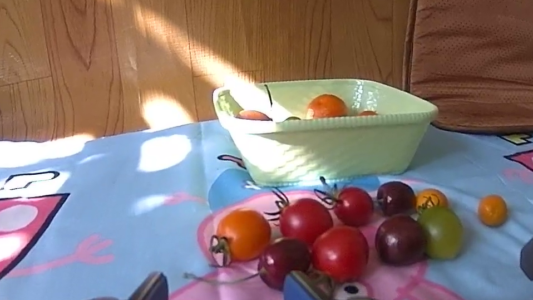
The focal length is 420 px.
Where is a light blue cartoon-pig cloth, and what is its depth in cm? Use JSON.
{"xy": [111, 203], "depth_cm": 30.1}
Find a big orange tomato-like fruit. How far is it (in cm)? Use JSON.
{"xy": [243, 232], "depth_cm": 22.2}
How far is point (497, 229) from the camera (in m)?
0.230
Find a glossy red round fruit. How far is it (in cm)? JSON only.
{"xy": [341, 253], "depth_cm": 19.7}
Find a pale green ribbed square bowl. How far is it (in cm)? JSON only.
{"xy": [325, 143], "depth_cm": 28.3}
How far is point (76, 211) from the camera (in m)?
0.292
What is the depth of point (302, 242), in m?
0.205
